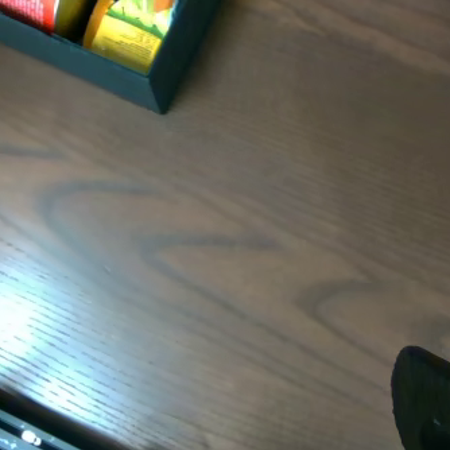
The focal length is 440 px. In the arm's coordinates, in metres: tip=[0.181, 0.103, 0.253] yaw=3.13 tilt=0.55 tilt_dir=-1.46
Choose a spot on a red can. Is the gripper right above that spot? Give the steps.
Red can: at (47, 3)
Going straight down, the gripper lands at: (200, 302)
Error right in the picture ≈ -0.108 m
Error up in the picture ≈ 0.217 m
Picture right, in the arm's axes = (cos(yaw), sin(yaw)) = (cos(3.13), sin(3.13)) = (-1.000, 0.012)
Picture up, in the arm's axes = (-sin(yaw), cos(yaw)) = (-0.012, -1.000)
Move = error right × picture right + error up × picture up = -0.108 × (-1.000, 0.012) + 0.217 × (-0.012, -1.000) = (0.105, -0.218) m
New position = tip + move = (0.181, 0.103) + (0.105, -0.218) = (0.286, -0.115) m
Length of the move = √(0.105² + (-0.218)²) = 0.242 m
Lined up (within 0.02 m)? 0.242 ≥ 0.02, so no
